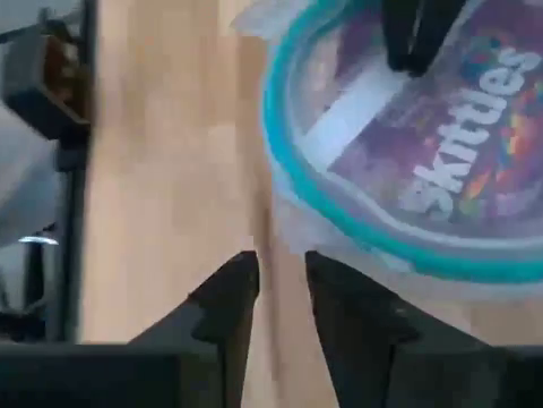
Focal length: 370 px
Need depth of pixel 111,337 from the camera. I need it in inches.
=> Estimated at 7.1in.
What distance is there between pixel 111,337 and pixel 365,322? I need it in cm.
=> It comes to 15.4cm.
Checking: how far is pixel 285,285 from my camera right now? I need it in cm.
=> Estimated at 17.5cm.
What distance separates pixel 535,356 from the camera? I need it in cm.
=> The depth is 3.6cm.
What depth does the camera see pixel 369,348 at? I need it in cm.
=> Roughly 6.9cm.
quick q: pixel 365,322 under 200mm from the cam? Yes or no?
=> Yes.
